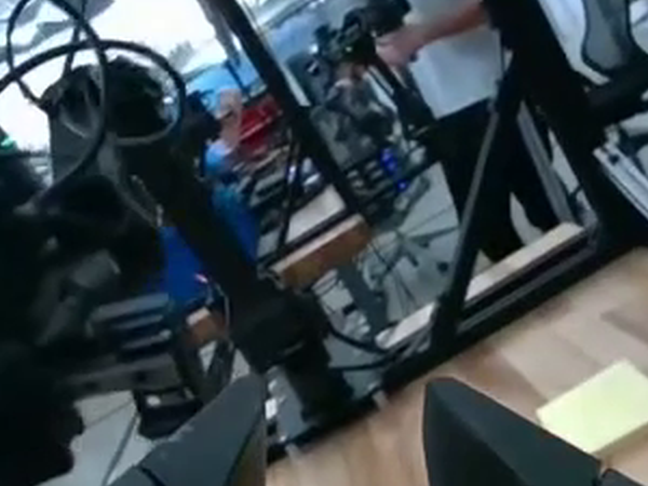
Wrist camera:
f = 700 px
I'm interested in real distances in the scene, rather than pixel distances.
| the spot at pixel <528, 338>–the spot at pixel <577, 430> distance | 7.8 inches |
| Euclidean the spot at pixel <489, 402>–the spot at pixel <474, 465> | 0.5 inches |
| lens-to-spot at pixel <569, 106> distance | 27.7 inches |
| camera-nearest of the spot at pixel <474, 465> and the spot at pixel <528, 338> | The spot at pixel <474, 465> |
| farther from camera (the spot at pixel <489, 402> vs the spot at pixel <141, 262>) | The spot at pixel <141, 262> |
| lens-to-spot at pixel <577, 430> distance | 19.4 inches |
